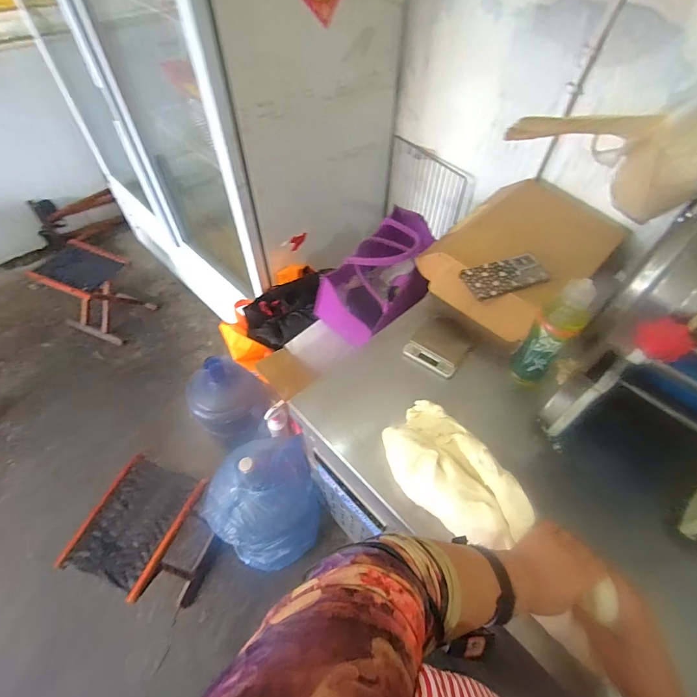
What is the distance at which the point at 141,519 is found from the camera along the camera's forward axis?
1047 millimetres

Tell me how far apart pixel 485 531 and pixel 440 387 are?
271 millimetres

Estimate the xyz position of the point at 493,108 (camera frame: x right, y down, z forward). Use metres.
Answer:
(0.354, -0.578, 0.908)

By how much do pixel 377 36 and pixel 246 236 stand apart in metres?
0.581

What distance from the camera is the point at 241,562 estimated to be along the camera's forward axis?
1.198 metres

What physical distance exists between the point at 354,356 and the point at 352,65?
735 mm

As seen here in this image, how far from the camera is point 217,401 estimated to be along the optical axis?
1188 millimetres

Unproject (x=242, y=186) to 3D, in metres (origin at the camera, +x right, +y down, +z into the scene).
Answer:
(-0.249, -0.388, 0.931)

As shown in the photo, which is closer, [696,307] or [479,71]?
[696,307]

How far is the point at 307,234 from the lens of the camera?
3.894ft

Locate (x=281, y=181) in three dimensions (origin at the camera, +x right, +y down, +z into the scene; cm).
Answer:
(-16.9, -43.3, 100.5)

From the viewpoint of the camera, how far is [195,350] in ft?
5.711

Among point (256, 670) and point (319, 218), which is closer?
point (256, 670)

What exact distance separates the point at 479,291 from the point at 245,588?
110.9 cm

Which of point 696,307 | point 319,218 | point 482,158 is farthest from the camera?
point 319,218

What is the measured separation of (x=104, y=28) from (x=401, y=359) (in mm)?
1153

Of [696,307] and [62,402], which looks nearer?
[696,307]

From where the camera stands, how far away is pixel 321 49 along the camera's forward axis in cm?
85.2

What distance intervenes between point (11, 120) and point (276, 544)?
6.740 ft

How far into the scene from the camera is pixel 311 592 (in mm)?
249

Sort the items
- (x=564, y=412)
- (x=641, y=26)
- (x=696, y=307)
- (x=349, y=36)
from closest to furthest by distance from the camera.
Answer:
(x=696, y=307), (x=564, y=412), (x=641, y=26), (x=349, y=36)

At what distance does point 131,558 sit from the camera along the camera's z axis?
99.7 cm

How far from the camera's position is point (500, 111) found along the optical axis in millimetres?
896
